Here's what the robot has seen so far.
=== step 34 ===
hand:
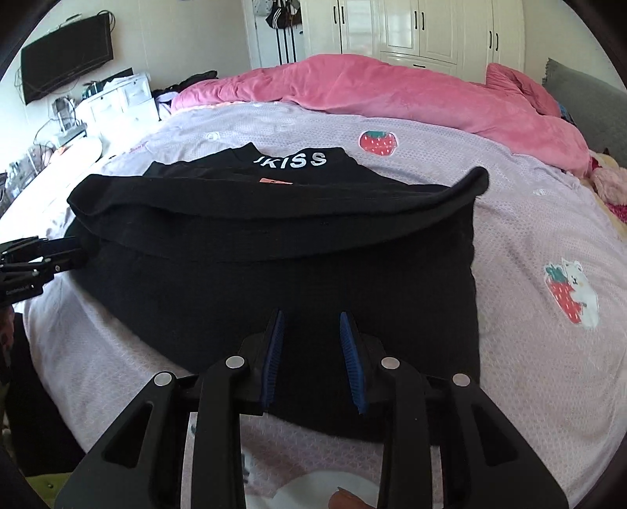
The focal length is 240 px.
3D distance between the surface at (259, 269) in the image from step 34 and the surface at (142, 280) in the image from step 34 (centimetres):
10
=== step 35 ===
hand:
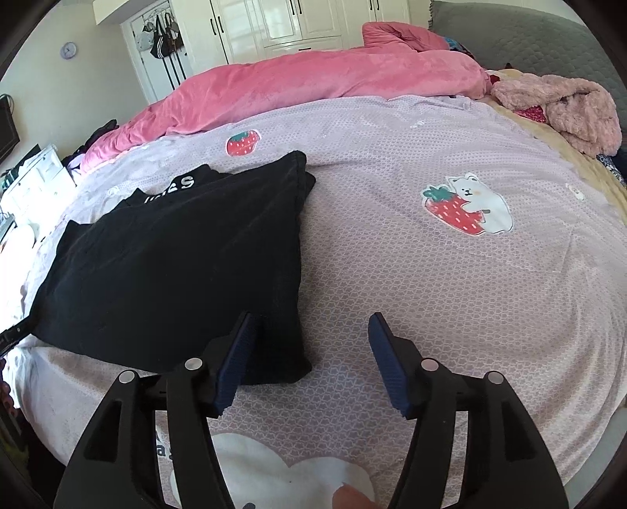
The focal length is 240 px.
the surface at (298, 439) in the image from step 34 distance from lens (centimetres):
10
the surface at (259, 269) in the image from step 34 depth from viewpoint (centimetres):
16
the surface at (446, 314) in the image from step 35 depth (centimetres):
13
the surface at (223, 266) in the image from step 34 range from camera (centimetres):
16
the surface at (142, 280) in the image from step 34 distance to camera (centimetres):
16
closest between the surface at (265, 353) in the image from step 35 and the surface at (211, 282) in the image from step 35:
surface at (265, 353) in the image from step 35
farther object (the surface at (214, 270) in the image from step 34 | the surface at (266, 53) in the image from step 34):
surface at (266, 53) in the image from step 34
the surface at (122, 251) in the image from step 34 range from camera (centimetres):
18
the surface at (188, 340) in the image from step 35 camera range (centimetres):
13
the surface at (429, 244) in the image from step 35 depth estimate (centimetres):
17
